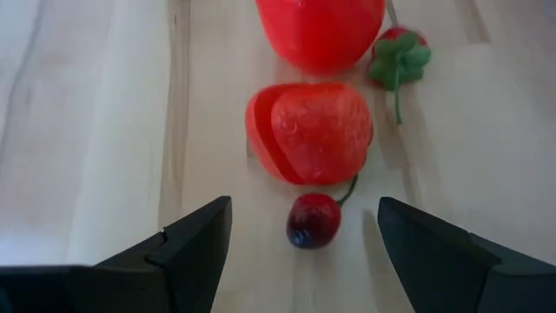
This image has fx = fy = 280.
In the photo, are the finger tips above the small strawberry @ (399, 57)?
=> no
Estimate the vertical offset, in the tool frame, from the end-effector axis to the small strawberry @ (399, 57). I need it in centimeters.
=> up 5.5
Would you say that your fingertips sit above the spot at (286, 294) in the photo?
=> yes
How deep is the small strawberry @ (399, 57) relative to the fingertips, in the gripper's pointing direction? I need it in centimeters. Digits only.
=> 4.4
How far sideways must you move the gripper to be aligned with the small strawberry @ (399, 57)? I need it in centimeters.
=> right 4.6
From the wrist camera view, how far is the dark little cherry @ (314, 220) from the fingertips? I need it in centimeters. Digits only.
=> 0.6
